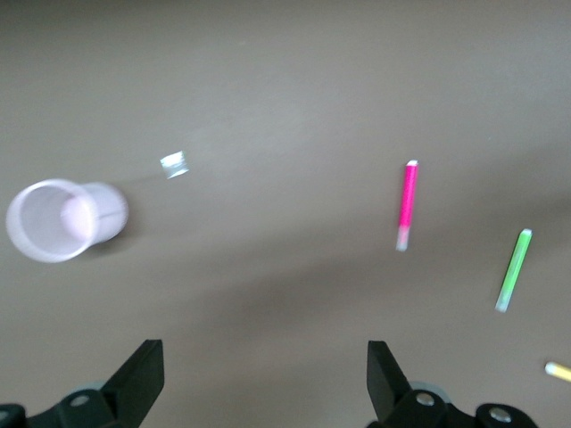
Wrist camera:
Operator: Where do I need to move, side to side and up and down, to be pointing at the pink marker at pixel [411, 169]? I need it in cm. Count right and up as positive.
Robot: [18.9, 10.2]
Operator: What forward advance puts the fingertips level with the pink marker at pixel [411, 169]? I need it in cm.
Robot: 34.7
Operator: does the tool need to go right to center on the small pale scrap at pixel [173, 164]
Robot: no
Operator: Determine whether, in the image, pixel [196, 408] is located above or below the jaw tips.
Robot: below
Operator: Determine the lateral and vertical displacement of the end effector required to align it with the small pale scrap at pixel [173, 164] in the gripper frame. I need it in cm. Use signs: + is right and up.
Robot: [-14.9, 10.8]
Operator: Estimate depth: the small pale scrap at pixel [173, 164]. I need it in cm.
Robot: 47.8
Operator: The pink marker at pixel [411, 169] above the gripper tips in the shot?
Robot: yes
